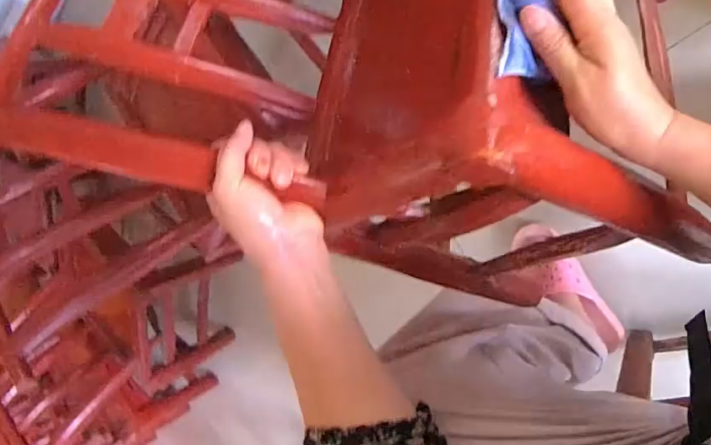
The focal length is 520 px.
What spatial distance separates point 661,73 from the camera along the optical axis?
42.2 centimetres

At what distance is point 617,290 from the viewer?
729 mm

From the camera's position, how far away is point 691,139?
10.16 inches

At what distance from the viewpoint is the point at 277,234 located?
375 mm

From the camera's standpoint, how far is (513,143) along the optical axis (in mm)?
269

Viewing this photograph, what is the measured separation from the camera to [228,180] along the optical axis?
0.38 m

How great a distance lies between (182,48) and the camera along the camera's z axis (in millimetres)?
485

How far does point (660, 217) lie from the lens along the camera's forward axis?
335 millimetres

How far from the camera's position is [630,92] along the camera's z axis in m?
0.26
